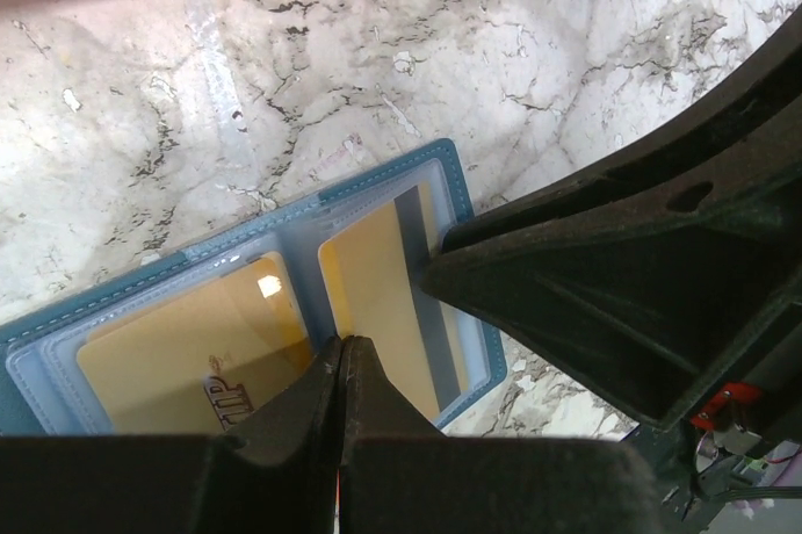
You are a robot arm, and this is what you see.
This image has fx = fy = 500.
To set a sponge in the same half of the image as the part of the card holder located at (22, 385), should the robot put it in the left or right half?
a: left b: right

a

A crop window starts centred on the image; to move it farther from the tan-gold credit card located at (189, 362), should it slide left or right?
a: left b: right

b

